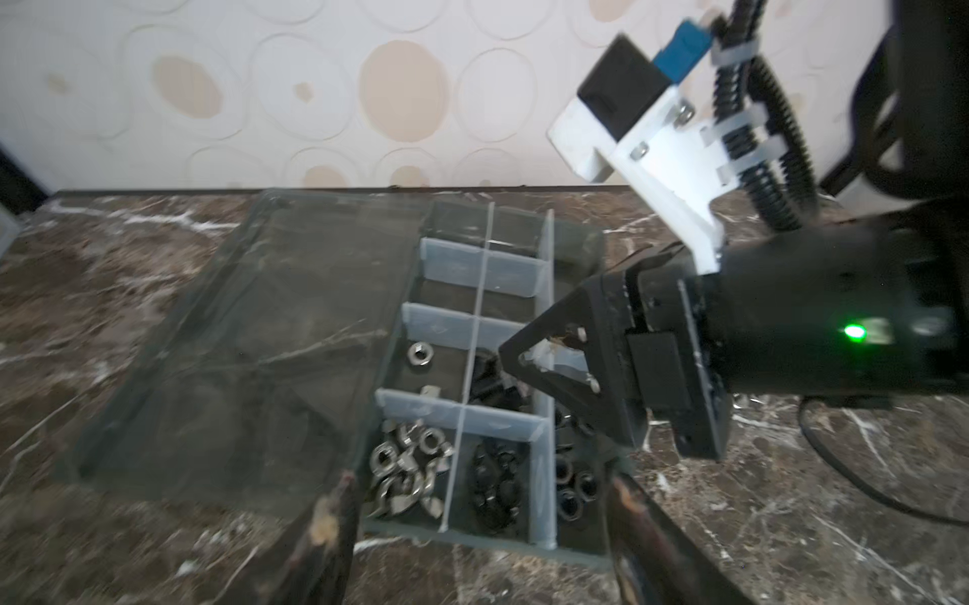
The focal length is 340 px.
Would the hand remain short of the silver nut at (422, 351) following a 28 cm forward move along its axis? Return a boolean. False
Left or right of the gripper: the silver nut at (422, 351)? Left, as far as I can tell.
How far does the arm still need to advance before the fingertips are even with the thin divider at (479, 295)? About 21 cm.
